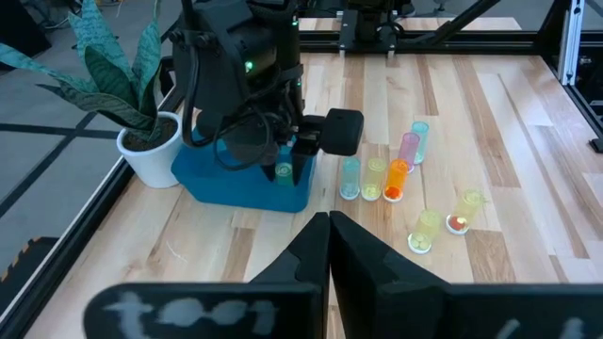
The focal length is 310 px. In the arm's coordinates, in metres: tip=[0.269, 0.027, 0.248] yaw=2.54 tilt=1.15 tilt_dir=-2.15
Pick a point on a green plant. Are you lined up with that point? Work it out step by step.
Green plant: at (130, 104)
Where the gripper would land if lowered vertically: below the image
Offset right in the image: about -0.235 m
Offset up in the image: about 0.270 m
Image right, in the arm's axes = (cos(yaw), sin(yaw)) = (cos(2.54), sin(2.54)) = (-0.824, 0.566)
Image up, in the arm's axes = (-sin(yaw), cos(yaw)) = (-0.566, -0.824)
Move = offset right * image right + offset up * image up = -0.235 * (-0.824, 0.566) + 0.270 * (-0.566, -0.824) = (0.041, -0.355) m
Goal = tip + move = (0.269, 0.027) + (0.041, -0.355) = (0.310, -0.328) m
Distance to move = sqrt(0.041^2 + (-0.355)^2) = 0.357 m
Lined up (within 0.02 m)? 0.357 >= 0.02, so no
